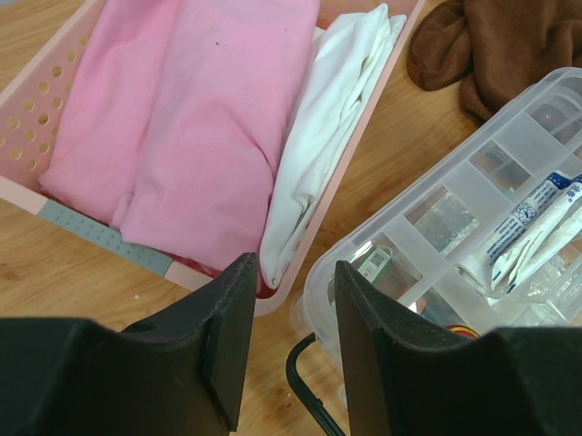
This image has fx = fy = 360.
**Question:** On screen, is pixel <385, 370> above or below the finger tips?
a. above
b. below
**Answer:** b

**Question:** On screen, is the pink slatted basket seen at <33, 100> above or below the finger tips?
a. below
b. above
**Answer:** b

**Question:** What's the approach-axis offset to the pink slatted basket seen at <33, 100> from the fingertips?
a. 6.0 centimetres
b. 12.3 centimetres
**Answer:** b

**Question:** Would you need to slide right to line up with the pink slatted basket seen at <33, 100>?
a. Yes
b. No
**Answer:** b

